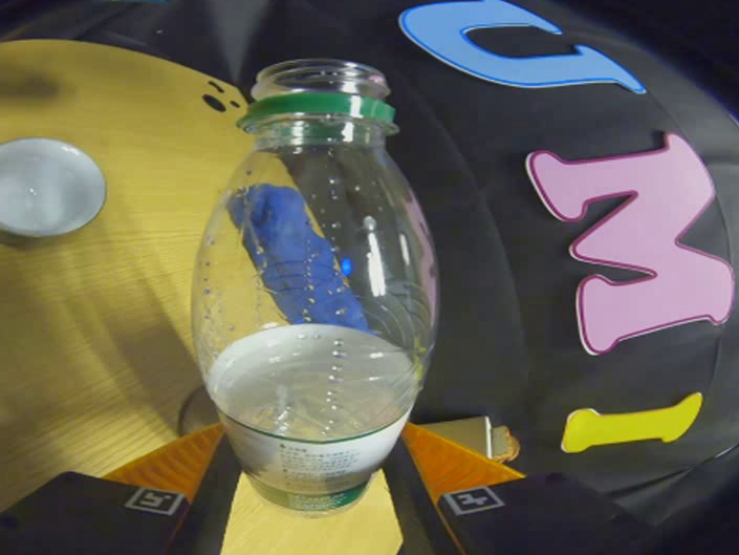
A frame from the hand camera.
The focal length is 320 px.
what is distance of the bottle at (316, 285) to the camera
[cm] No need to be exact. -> About 7 centimetres.
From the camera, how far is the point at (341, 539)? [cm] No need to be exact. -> I'd estimate 24 centimetres.
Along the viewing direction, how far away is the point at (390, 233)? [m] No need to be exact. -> Looks like 0.08 metres.
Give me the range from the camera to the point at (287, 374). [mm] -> 72 millimetres from the camera.
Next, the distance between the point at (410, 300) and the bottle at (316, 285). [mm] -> Best guess: 25 millimetres.
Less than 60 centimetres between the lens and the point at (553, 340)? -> yep
